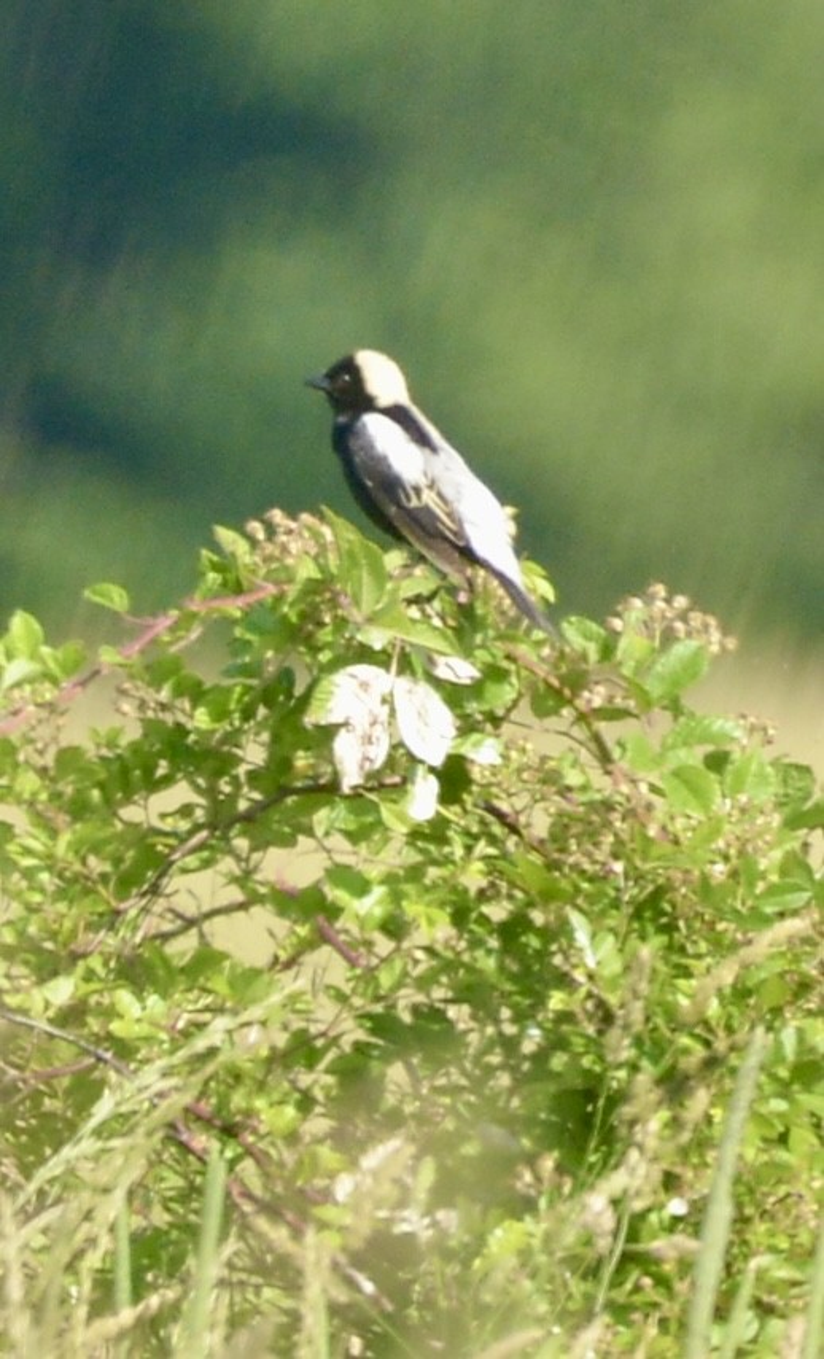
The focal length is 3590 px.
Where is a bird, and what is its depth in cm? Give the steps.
Pixel: (417, 476)
Endpoints: (331, 365), (551, 635)
Size in the image = sqrt((551 - 331)^2 + (635 - 365)^2) = 348 px
Actual size ≈ 17.4 cm
Distance from the camera = focal length * actual size / size in the image = 3590 * 17.4 / 348 = 179.5 cm
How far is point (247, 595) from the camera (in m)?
1.301
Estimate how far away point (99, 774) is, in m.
1.336
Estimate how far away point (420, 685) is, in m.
1.277
